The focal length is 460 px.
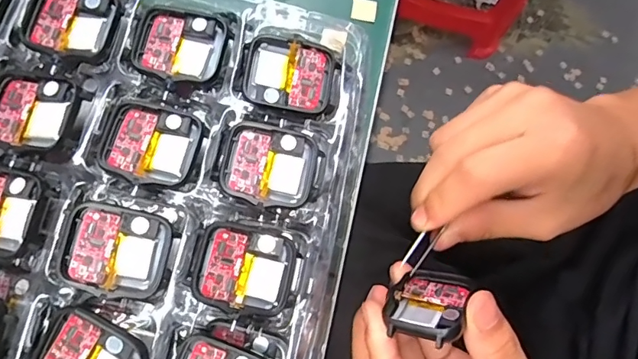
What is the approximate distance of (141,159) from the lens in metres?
0.210

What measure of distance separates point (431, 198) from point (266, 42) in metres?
0.113

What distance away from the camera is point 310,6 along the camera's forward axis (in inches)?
11.47

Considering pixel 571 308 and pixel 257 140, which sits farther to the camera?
pixel 571 308

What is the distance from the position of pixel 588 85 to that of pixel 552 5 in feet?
0.790

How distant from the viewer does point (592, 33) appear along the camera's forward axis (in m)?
1.220

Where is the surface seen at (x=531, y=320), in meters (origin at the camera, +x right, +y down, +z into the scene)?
(0.174, 0.116, 0.385)

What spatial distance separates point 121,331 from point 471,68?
1119 mm

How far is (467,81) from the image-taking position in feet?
3.727

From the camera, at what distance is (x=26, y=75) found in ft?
0.685

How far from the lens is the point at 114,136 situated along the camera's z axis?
211 millimetres

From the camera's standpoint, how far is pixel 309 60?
23.0 centimetres

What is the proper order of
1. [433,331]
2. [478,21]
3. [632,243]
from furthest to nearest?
[478,21] > [632,243] > [433,331]

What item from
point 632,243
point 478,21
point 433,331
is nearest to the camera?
point 433,331

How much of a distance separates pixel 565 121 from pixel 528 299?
0.724 ft

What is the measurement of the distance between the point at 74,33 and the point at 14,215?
92 mm

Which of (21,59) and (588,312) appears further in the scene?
(588,312)

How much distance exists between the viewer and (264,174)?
0.716 feet

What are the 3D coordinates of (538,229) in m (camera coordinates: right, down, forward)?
(0.115, 0.026, 0.246)

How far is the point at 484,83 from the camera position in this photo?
1.155m

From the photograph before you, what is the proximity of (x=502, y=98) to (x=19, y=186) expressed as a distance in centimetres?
23.3

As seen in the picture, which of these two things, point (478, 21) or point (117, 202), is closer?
point (117, 202)

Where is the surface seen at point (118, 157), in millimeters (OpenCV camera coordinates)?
(-92, -10, 208)
